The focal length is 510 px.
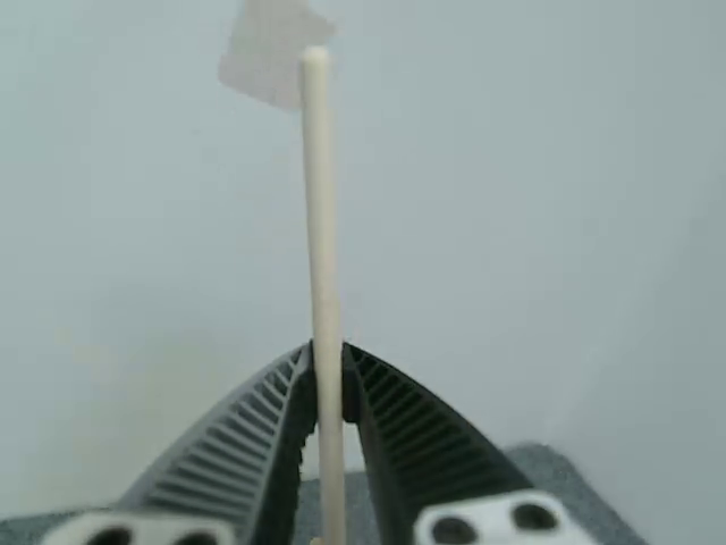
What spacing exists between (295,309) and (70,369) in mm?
156

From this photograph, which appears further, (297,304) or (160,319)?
(297,304)

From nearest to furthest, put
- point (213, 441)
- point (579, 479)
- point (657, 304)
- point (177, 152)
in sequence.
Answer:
point (213, 441) → point (177, 152) → point (657, 304) → point (579, 479)

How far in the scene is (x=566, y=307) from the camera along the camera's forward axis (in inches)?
22.58

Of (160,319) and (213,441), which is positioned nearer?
(213,441)

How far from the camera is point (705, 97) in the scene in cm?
49.9

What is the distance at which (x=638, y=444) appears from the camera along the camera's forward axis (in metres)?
0.586

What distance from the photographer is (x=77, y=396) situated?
34.5 cm

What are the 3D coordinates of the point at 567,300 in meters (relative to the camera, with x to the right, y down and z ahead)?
(0.229, 0.030, 0.569)

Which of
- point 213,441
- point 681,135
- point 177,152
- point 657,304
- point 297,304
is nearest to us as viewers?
point 213,441

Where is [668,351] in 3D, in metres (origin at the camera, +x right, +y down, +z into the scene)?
(0.339, 0.086, 0.567)

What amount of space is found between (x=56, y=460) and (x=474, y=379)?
391 mm

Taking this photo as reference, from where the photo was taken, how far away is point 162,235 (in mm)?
324

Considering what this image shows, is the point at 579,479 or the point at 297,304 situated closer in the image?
the point at 297,304

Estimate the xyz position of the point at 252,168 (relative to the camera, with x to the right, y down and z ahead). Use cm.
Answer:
(-7.1, -6.9, 33.5)

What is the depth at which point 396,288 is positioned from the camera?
0.442m

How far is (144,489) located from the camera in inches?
3.24

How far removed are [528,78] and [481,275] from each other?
0.175 metres

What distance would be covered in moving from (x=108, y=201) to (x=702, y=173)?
1.927 ft

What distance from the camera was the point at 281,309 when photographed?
391 millimetres

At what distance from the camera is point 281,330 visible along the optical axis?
400mm

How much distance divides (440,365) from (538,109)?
25.4cm

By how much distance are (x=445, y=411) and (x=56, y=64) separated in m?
0.272
